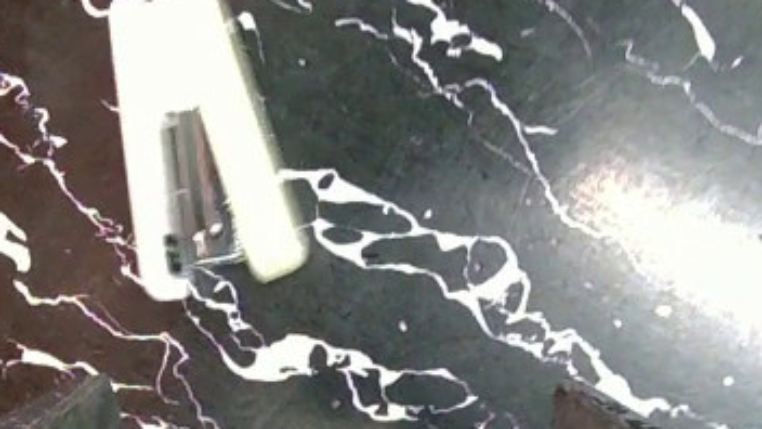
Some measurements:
Need to know: does aligning with the stapler at pixel <213, 202> require a leftward move of the jaws? Yes or no? yes
How far does the hand have to reach forward to get level with the stapler at pixel <213, 202>? Roughly 12.3 centimeters ahead of the tips.
